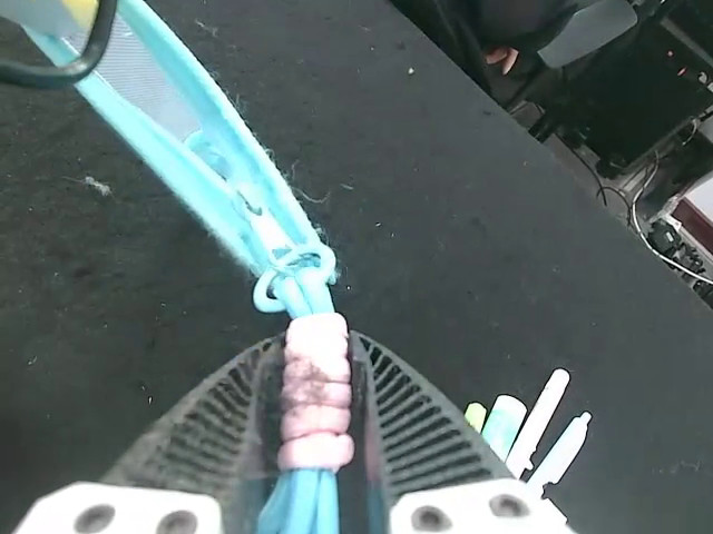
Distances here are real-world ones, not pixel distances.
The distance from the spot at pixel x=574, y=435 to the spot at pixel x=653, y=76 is 121.3cm.
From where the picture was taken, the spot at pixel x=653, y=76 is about 123.6cm away.
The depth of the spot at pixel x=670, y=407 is 37.5cm.
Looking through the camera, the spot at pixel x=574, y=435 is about 34.2cm away.
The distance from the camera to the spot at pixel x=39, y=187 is 31.2cm.
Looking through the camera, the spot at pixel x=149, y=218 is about 32.3cm away.
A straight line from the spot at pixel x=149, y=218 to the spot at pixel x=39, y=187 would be 6.7cm long.
